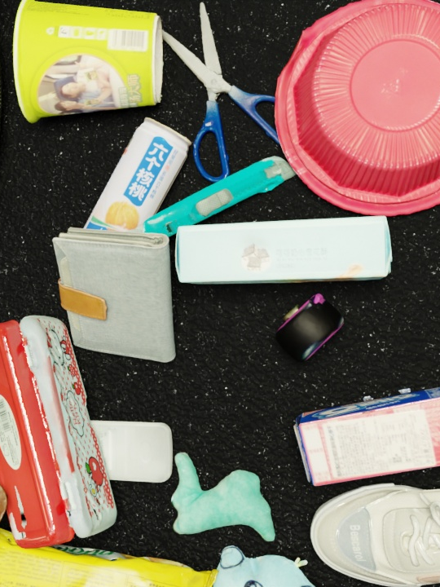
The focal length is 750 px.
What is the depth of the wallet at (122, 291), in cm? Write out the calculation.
Edge pixels: (114, 231), (114, 355)
True size ~ 11.1 cm
Size in pixels = 355 - 231 = 124 px
Depth = focal length * true size / size in pixels = 750 * 11.1 / 124 = 67.1 cm
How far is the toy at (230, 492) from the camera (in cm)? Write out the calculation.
Edge pixels: (170, 501), (267, 501)
True size ~ 8.8 cm
Size in pixels = 267 - 170 = 97 px
Depth = focal length * true size / size in pixels = 750 * 8.8 / 97 = 68.0 cm
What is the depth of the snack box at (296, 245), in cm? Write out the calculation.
Edge pixels: (174, 256), (391, 246)
True size ~ 18.7 cm
Size in pixels = sqrt((391 - 174)**2 + (256 - 246)**2) = 217 px
Depth = focal length * true size / size in pixels = 750 * 18.7 / 217 = 64.6 cm
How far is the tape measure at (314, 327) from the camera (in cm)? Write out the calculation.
Edge pixels: (284, 350), (331, 304)
True size ~ 5.7 cm
Size in pixels = sqrt((331 - 284)**2 + (350 - 304)**2) = 66 px
Depth = focal length * true size / size in pixels = 750 * 5.7 / 66 = 64.8 cm
